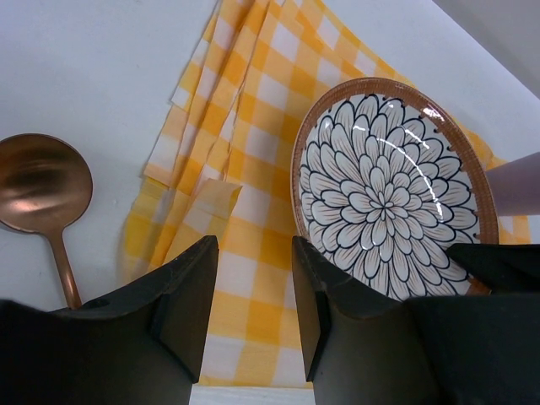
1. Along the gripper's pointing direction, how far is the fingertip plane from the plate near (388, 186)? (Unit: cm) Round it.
~12 cm
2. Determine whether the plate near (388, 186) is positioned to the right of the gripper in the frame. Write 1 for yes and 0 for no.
1
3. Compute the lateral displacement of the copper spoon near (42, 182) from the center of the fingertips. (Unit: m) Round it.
0.11 m to the left
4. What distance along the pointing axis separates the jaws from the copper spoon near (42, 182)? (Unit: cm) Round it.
~3 cm
